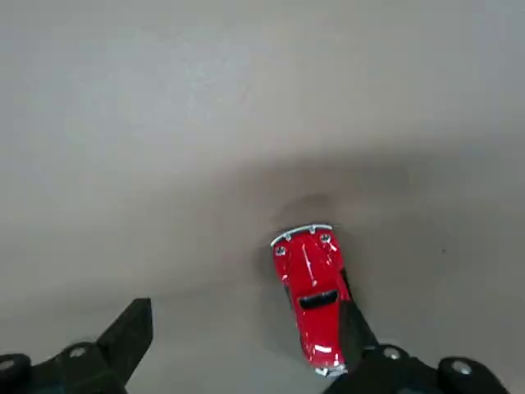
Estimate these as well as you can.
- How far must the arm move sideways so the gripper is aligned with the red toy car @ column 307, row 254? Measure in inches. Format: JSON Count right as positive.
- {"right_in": 1.4}
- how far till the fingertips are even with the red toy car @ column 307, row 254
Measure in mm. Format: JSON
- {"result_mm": 52}
